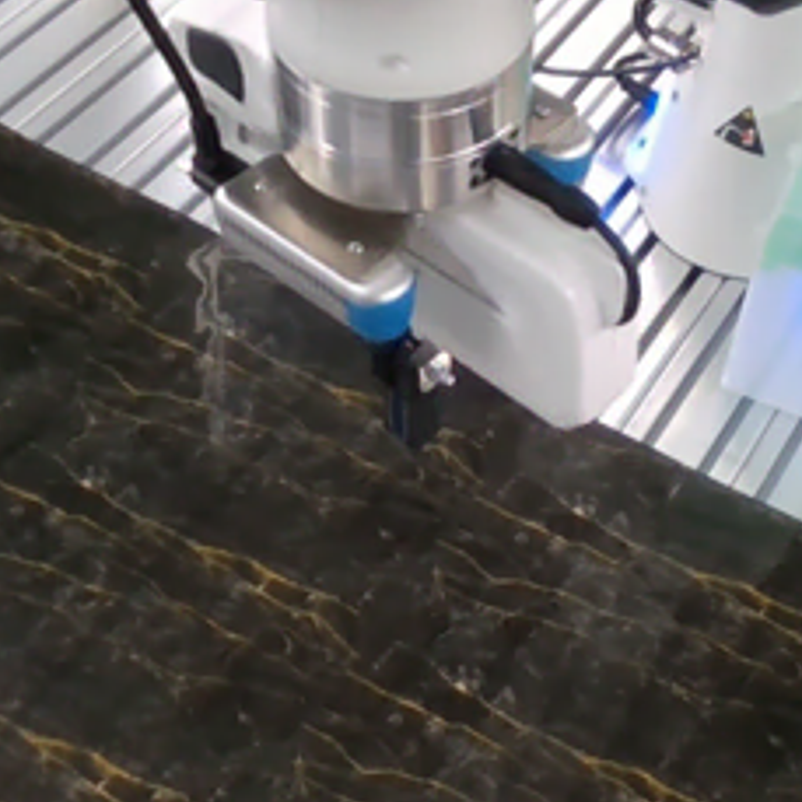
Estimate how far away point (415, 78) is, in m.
0.483
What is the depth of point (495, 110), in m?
0.507
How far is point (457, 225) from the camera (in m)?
0.536
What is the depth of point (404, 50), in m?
0.476
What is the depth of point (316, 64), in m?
0.487
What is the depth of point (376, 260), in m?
0.583
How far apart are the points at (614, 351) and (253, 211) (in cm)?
16.8
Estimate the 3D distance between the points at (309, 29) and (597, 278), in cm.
12.1
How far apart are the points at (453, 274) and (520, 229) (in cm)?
3.6
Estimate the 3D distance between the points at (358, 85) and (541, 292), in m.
0.090
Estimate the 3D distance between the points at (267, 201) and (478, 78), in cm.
14.8
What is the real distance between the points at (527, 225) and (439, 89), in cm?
6.2
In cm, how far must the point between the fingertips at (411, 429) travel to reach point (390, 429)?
1.1
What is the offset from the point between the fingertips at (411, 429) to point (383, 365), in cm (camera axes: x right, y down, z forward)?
-0.9, -2.5, -3.7
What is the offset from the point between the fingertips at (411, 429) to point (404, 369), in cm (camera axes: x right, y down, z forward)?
0.0, -2.2, -4.7
